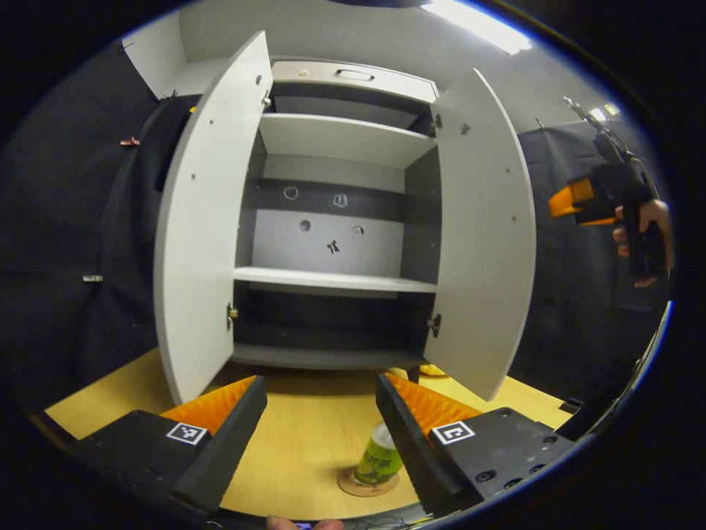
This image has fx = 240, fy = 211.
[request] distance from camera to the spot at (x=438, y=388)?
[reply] About 0.577 m from the camera.
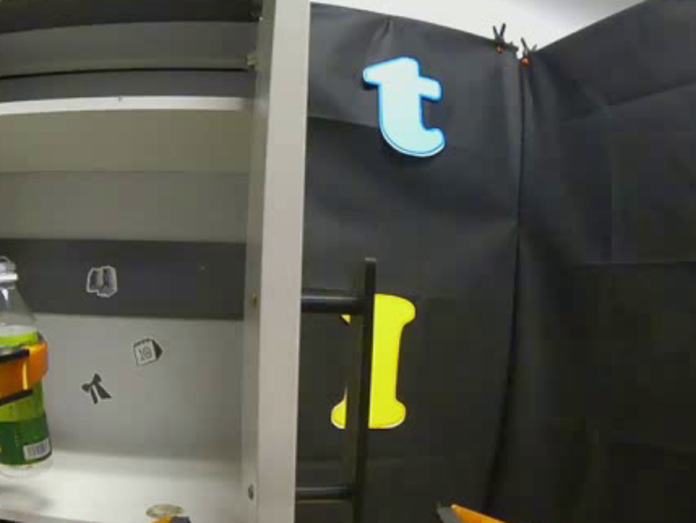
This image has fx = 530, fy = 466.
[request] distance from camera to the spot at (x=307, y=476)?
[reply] About 1.027 m from the camera.
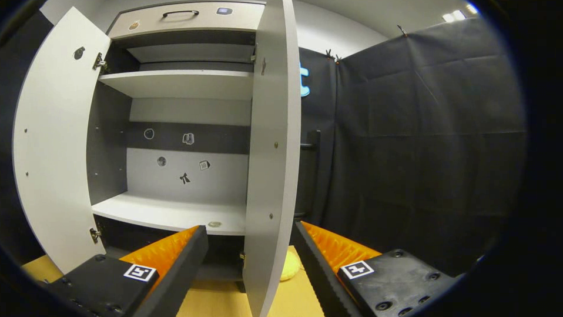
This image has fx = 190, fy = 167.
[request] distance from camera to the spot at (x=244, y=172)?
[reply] About 0.772 m from the camera.
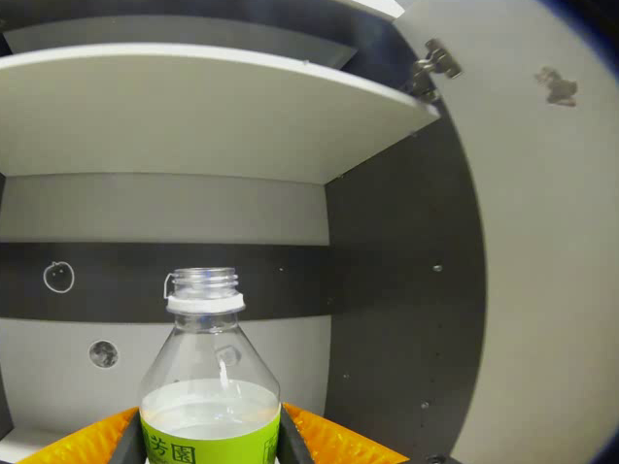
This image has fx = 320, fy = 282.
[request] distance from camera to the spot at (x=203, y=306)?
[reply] About 0.109 m from the camera.
